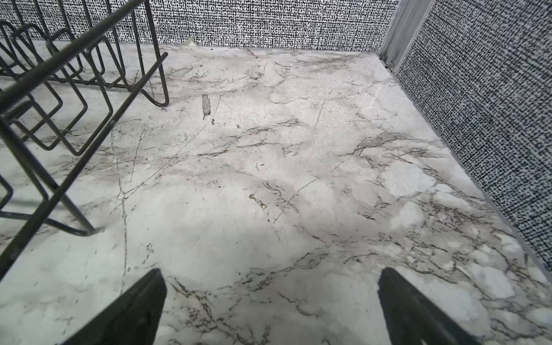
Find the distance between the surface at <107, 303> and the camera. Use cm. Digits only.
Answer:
14.4
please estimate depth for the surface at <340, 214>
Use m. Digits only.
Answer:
0.198
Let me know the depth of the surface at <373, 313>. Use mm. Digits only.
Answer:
158
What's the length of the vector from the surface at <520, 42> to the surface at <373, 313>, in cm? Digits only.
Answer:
32.5
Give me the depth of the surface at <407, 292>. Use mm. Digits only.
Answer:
80
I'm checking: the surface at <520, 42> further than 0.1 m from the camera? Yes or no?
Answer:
yes
